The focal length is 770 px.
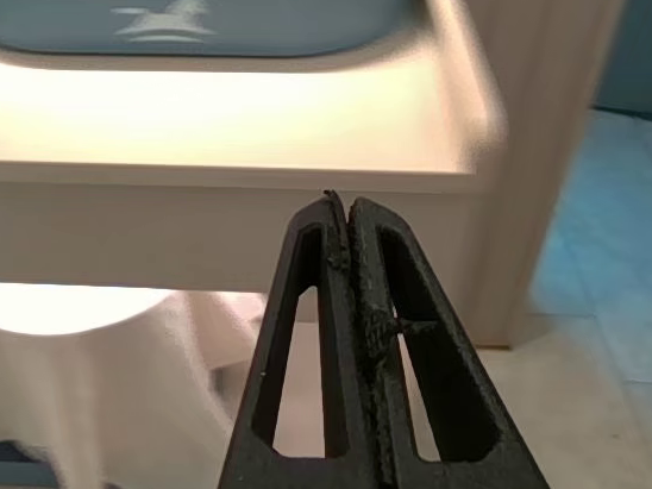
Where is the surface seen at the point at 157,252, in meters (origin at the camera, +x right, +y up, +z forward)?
(-0.100, -0.005, 0.457)

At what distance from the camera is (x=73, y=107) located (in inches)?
17.96

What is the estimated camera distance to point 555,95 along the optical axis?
115.4 centimetres

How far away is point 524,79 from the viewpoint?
113.6 cm

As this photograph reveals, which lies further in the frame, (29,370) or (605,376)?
(605,376)

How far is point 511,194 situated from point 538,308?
1.222ft

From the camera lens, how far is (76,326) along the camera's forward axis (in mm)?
649

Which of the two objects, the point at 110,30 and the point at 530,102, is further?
the point at 530,102

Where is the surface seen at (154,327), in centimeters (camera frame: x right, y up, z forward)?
(-15.2, -7.4, 68.0)

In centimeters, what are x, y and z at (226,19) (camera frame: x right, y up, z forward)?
(-6.3, 14.2, 49.3)

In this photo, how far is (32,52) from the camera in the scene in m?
0.51

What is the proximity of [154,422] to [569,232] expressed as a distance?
1208 millimetres

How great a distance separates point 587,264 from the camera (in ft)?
5.36

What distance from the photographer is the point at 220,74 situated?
494mm

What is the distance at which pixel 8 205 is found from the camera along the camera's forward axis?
43.4 cm

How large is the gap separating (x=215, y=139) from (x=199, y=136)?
1.1 centimetres

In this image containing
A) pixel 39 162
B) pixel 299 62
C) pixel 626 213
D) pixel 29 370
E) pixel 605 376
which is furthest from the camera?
pixel 626 213

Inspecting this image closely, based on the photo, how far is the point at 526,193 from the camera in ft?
4.13

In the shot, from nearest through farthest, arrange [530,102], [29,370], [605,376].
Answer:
[29,370] → [530,102] → [605,376]

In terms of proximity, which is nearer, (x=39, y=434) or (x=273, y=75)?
(x=273, y=75)

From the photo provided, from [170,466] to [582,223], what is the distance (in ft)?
4.04

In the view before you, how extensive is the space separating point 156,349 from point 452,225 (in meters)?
0.34

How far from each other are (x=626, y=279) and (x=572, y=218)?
7.47 inches
